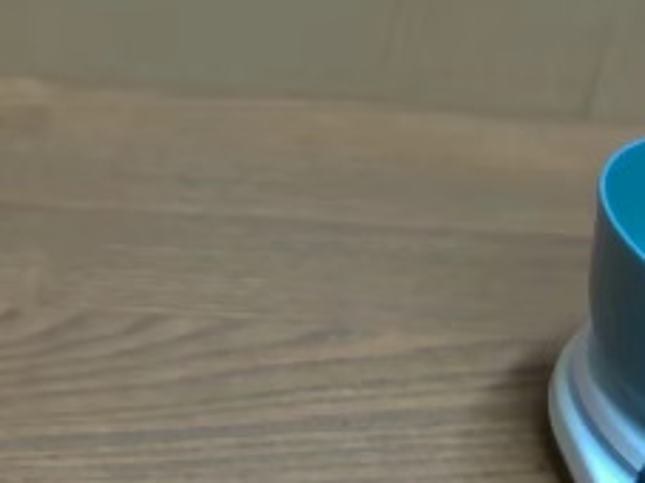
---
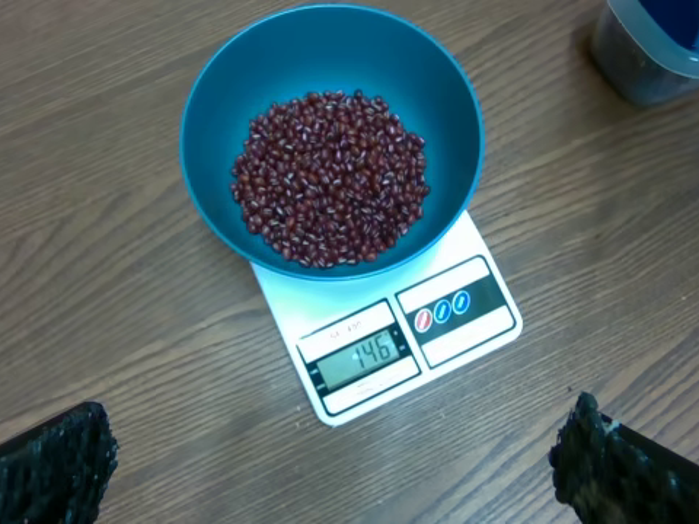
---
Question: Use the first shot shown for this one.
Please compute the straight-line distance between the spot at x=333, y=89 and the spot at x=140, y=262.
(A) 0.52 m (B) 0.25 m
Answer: B

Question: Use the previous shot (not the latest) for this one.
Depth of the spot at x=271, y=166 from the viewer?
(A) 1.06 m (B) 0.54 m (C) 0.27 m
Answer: B

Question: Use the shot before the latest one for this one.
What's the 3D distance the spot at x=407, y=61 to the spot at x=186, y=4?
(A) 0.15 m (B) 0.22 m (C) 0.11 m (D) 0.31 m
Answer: A

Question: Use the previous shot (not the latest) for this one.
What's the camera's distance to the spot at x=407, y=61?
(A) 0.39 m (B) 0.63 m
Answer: B

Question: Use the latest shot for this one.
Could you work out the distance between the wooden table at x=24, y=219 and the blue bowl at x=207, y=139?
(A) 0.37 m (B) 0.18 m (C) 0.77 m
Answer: B

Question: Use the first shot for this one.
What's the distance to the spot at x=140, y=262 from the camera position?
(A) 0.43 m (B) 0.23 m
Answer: A

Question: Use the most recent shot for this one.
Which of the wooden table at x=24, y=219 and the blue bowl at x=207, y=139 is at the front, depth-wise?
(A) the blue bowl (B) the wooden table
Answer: A

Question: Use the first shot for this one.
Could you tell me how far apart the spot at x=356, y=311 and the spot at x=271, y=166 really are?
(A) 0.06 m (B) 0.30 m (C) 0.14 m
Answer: C

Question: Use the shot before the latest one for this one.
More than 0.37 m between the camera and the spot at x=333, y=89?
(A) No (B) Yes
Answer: B

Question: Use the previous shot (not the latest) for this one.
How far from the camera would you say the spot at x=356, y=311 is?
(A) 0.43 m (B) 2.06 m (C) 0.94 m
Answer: A

